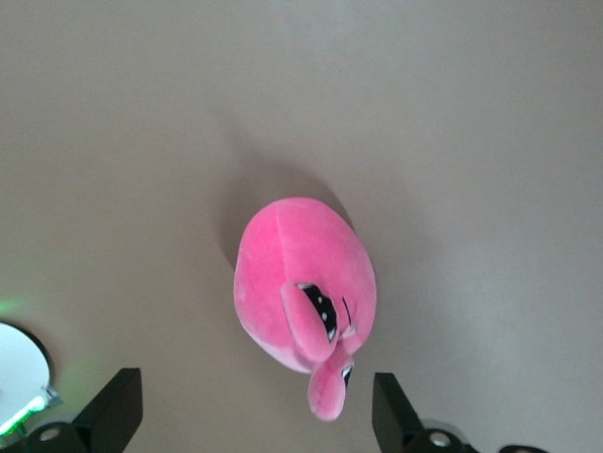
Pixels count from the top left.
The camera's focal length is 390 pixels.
Operator: Where in the image do you see the pink toy, and how far from the camera (in cm)? Answer in JSON.
Robot: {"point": [299, 279], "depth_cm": 33.7}
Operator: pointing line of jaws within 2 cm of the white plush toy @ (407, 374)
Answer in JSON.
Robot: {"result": null}
